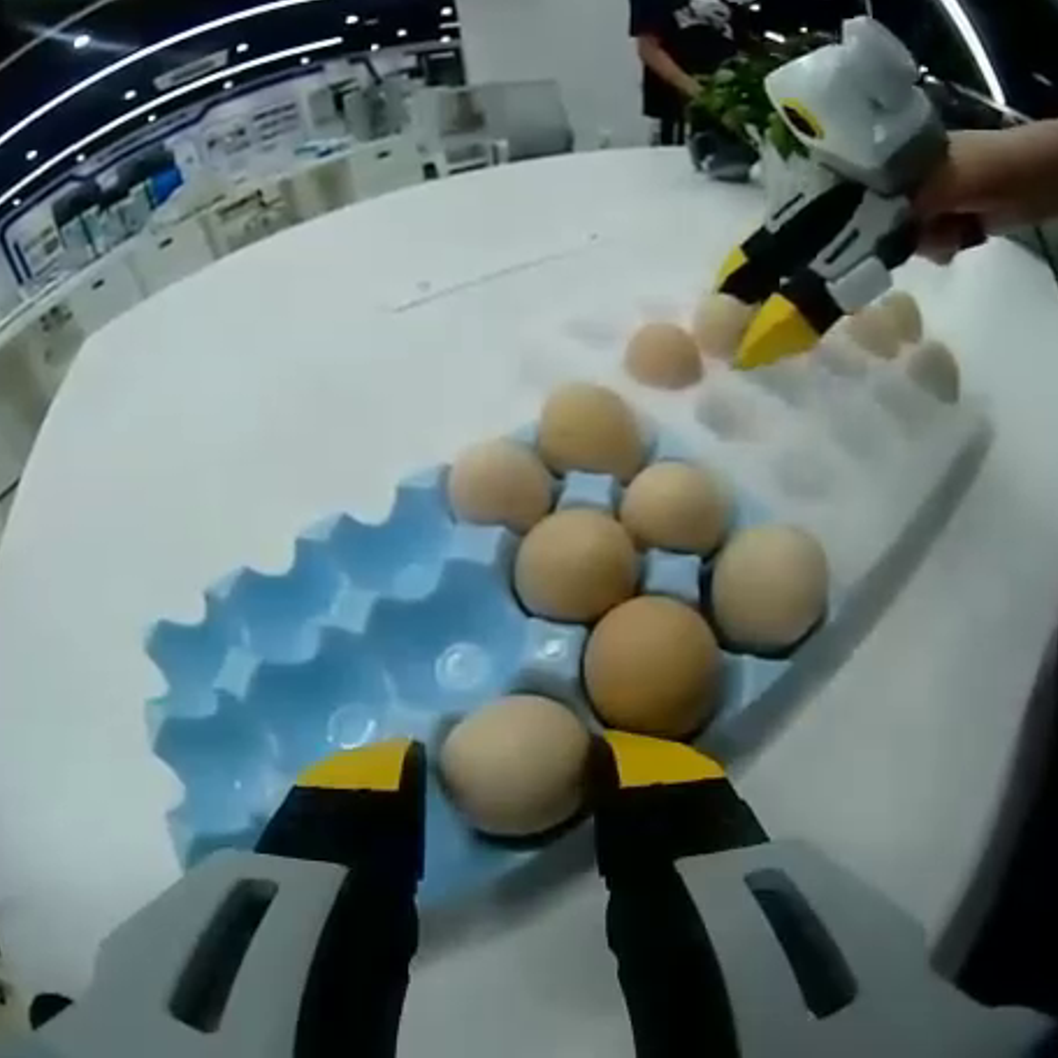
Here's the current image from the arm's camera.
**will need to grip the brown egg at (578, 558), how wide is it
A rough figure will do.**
Just about 4 centimetres.

